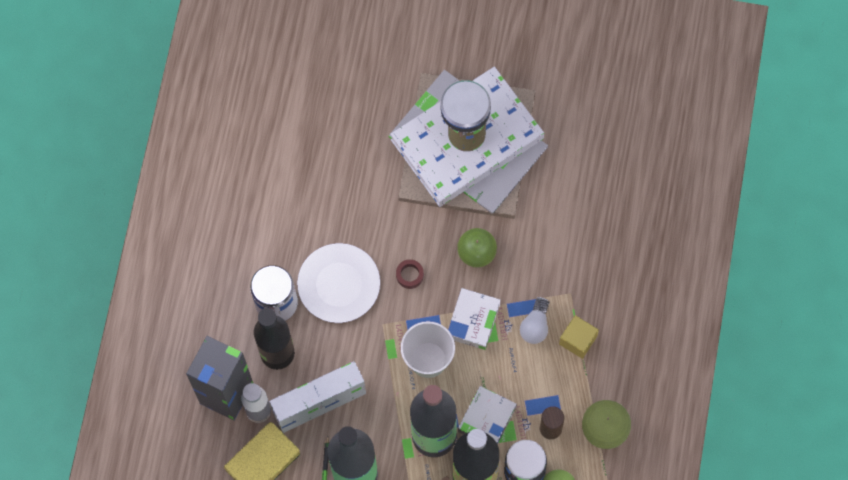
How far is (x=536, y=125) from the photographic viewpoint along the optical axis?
13.006ft

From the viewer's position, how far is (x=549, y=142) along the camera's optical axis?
4.019 metres

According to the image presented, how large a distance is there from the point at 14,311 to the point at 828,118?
5.708ft

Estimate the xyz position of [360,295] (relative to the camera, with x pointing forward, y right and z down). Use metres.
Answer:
(3.931, -0.110, 0.097)

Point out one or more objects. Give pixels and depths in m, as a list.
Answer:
- box (219,377): 3.676 m

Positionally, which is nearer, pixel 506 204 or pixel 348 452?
pixel 348 452

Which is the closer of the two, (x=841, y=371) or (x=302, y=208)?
(x=302, y=208)

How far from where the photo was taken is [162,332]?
3922 mm

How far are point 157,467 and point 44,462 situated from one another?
0.759m

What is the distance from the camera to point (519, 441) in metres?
3.749

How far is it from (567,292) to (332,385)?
1.485ft

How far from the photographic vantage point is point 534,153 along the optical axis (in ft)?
13.062

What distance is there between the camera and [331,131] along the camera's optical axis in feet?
13.222

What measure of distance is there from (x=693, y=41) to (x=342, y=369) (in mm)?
890

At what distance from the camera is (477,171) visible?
394.0 cm

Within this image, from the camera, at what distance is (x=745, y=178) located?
15.435 feet

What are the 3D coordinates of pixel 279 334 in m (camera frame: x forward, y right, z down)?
(3.746, -0.240, 0.157)

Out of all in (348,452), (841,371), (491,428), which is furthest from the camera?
(841,371)
